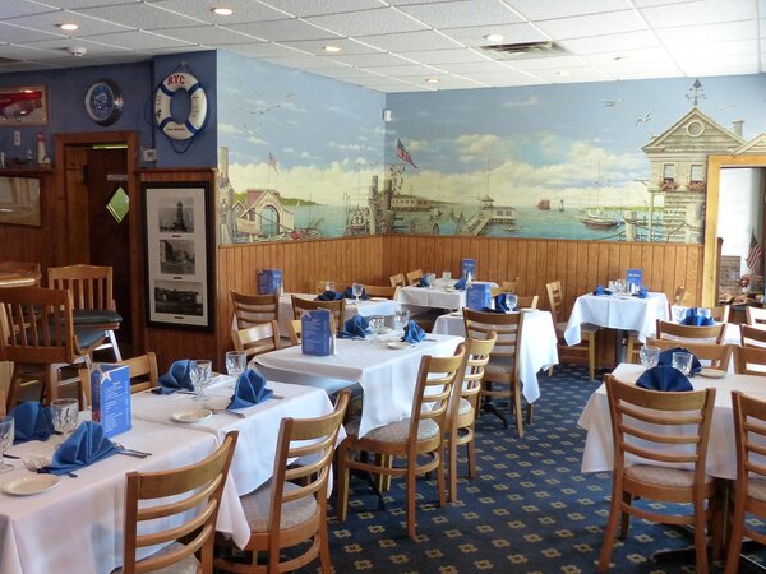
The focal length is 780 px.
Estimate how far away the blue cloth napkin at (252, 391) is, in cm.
326.6
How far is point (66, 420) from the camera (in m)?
2.79
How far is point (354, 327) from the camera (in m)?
4.86
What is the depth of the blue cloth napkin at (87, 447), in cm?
248.2
